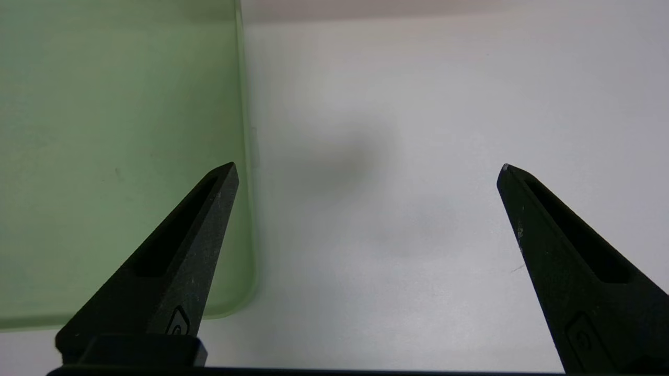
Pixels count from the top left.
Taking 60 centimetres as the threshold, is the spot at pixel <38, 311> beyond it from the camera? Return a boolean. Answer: false
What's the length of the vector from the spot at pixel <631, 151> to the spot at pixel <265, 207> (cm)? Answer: ~28.1 centimetres
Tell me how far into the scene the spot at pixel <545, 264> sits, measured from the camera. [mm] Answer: ~88 millimetres
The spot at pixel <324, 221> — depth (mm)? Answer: ~259 millimetres
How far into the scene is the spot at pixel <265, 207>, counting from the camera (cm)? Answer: ~26.1 centimetres
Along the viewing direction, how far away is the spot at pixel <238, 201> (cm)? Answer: ~26.1 centimetres
